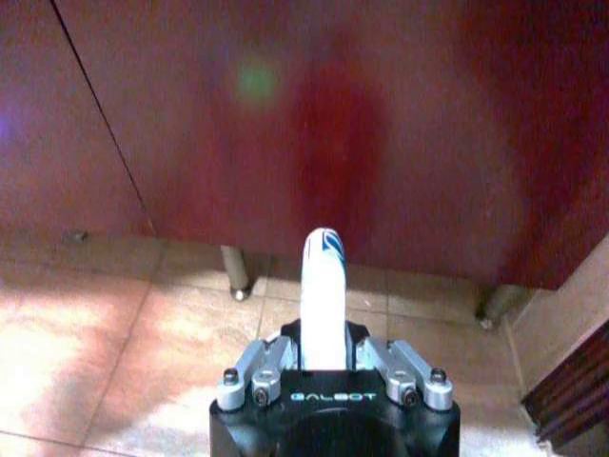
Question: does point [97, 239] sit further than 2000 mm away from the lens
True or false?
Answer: false

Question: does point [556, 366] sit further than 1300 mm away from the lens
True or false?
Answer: false

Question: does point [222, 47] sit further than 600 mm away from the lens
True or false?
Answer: false

